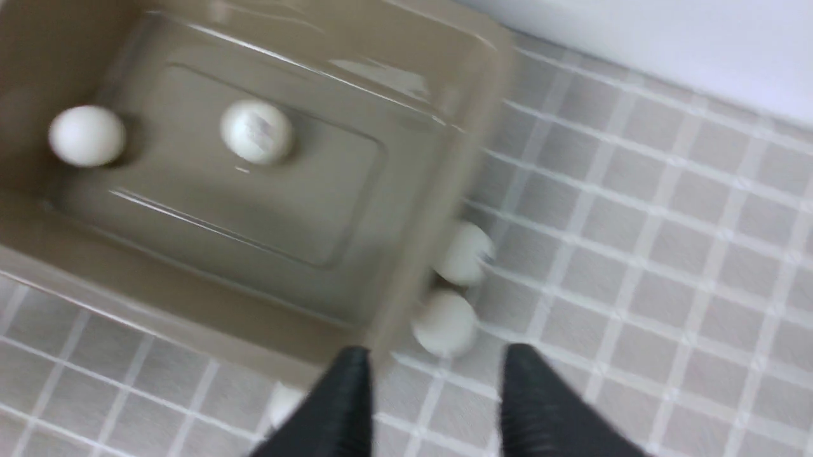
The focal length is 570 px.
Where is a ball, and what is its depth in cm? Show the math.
Position in the image: (86, 134)
Endpoints: (87, 105), (87, 166)
Size in pixels = 166 − 105 = 61 px
Physical size ≈ 3.9 cm
Distance = focal length × physical size ÷ size in pixels = 570 × 3.9 ÷ 61 = 36.4 cm
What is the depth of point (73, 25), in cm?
38.4
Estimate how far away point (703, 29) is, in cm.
34.8
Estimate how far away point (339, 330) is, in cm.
38.2
